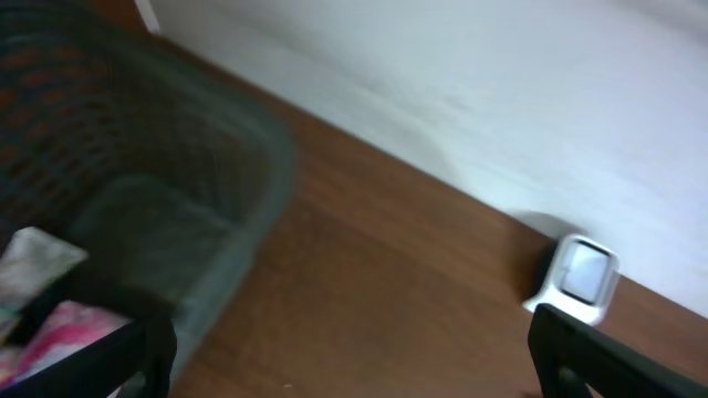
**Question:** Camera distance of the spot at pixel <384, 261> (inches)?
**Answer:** 22.1 in

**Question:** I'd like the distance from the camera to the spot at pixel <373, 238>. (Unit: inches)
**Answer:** 22.6 in

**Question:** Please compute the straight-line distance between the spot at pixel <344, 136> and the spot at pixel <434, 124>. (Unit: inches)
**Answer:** 6.8 in

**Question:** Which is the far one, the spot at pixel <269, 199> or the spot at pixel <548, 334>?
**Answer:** the spot at pixel <269, 199>

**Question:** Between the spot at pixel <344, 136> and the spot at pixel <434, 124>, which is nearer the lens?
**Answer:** the spot at pixel <434, 124>

